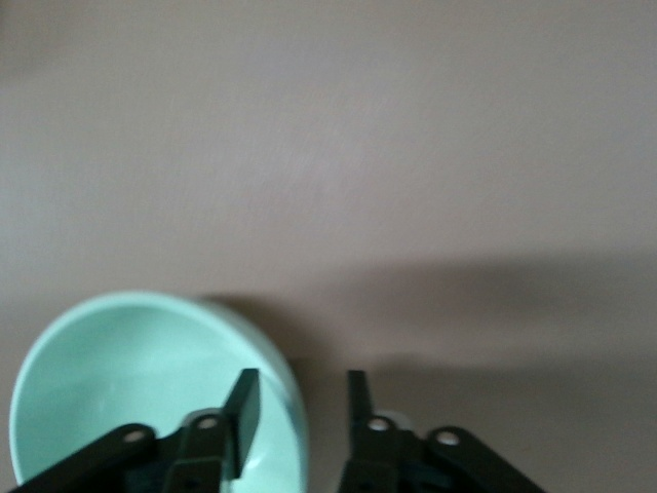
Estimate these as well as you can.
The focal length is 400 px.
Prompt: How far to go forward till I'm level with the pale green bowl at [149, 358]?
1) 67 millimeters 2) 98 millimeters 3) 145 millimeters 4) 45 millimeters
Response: 4

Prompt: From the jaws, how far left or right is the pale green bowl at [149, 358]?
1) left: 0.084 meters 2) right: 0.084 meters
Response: 1

